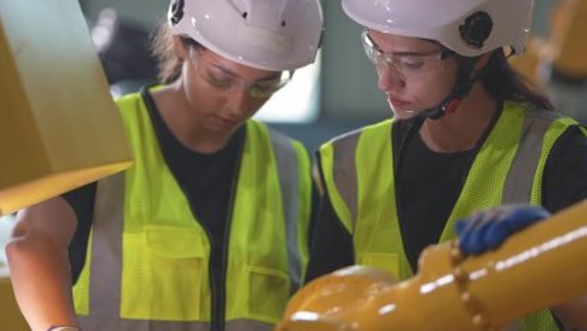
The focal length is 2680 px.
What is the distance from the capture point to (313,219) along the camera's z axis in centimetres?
543

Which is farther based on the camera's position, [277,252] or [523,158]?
[277,252]

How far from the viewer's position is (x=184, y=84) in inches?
202

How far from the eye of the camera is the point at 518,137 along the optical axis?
4454 mm

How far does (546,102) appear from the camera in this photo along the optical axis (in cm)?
469

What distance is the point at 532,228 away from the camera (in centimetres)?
298

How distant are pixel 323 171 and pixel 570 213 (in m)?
1.85

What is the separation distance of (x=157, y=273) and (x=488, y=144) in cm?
77

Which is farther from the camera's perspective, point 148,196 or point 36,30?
point 148,196

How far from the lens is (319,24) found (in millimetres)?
5144

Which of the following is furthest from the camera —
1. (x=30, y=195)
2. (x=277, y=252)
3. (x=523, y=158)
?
(x=277, y=252)

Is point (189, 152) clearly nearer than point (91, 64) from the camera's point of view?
No

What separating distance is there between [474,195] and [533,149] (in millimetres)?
134

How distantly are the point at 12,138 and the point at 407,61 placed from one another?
1361 mm

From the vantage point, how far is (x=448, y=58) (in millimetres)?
4471

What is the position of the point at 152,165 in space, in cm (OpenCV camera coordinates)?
(-26, 0, 502)

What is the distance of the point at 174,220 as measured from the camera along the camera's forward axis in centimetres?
497

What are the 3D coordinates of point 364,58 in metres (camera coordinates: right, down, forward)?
(0.80, -1.20, 30.18)

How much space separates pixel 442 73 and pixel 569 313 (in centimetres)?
60

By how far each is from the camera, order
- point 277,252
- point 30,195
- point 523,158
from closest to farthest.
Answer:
point 30,195
point 523,158
point 277,252

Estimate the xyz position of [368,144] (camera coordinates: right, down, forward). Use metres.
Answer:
(0.13, -0.04, 4.70)

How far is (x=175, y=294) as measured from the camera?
494cm

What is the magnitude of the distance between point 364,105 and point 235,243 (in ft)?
83.9
